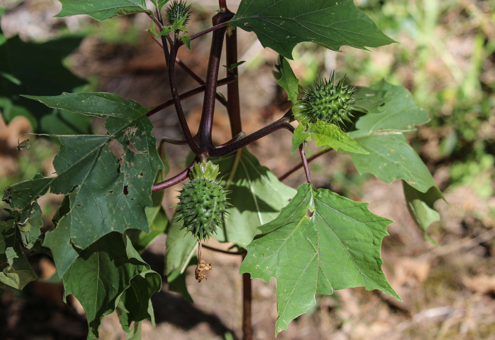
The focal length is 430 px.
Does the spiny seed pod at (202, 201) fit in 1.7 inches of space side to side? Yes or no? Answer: Yes.
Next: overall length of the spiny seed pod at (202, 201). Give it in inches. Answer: 1.8 inches.
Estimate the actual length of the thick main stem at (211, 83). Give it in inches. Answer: 3.6 inches.
